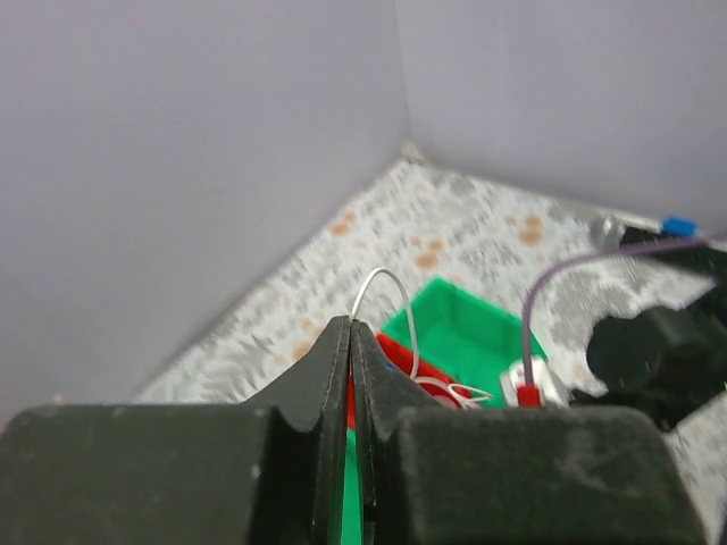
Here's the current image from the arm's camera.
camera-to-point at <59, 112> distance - 49 cm
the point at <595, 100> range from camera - 70 cm
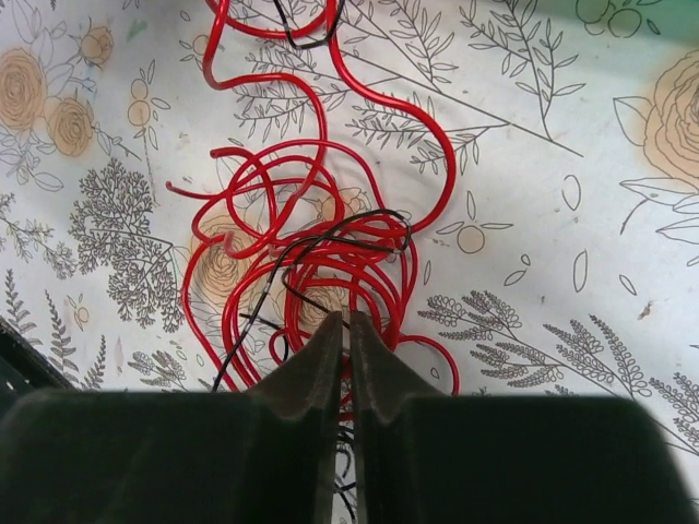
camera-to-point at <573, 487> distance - 3 cm
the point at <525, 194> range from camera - 14 cm
